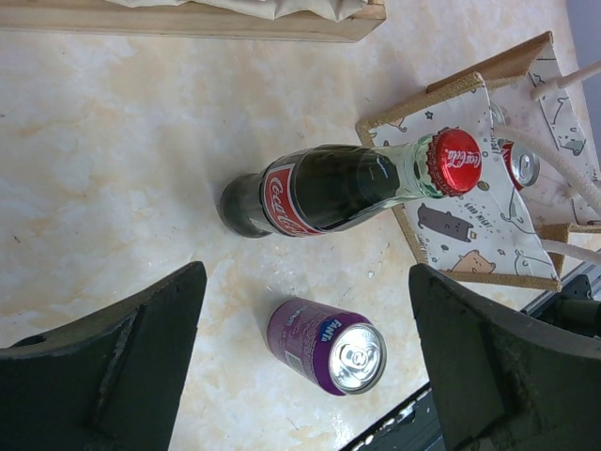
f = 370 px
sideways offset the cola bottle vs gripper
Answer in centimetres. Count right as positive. 1.0
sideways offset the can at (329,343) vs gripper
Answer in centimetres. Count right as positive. 1.6
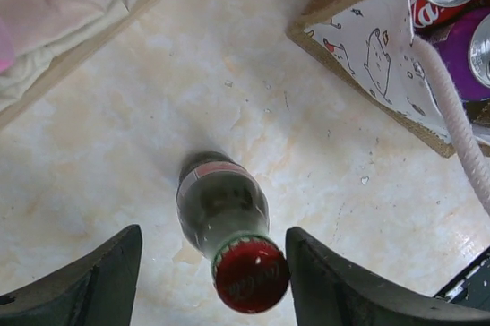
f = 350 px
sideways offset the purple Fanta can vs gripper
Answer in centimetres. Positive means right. 17.2
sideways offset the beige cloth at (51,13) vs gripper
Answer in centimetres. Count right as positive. -12.1
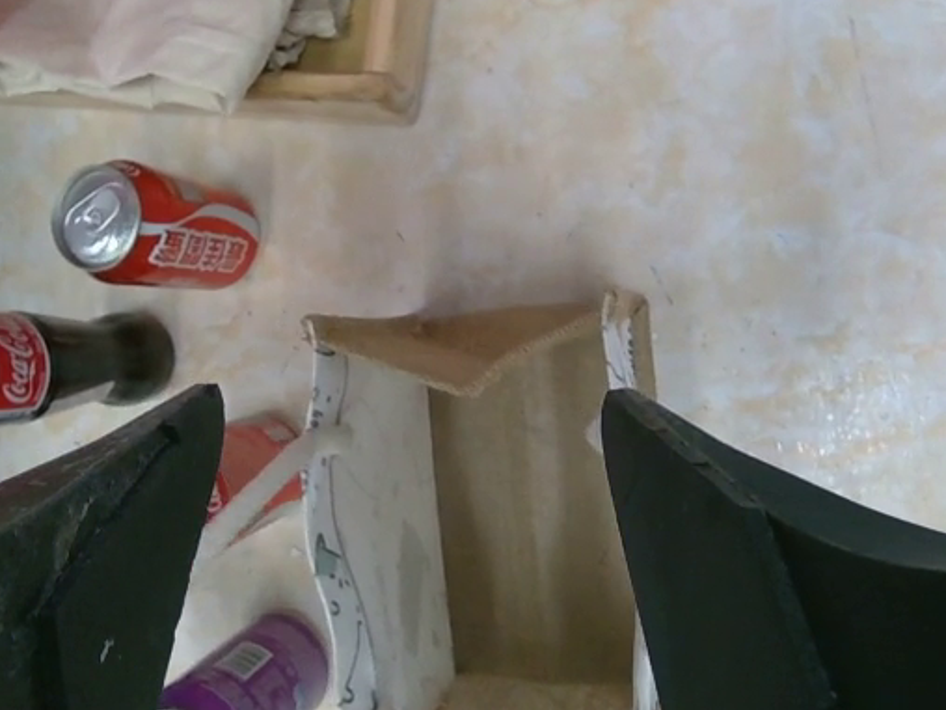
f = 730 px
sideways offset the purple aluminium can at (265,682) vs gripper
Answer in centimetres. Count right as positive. -8.5
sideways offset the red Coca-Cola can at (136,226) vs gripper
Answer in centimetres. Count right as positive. -14.1
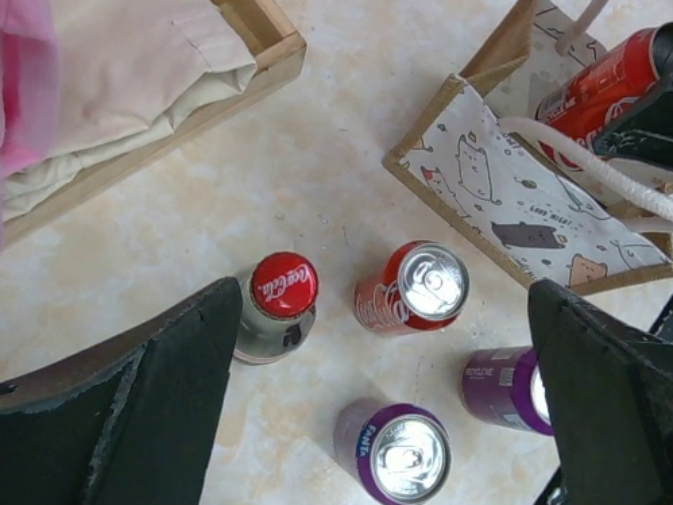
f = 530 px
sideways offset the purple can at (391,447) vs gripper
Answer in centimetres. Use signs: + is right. 0.5
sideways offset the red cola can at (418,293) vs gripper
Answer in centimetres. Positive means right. 2.3
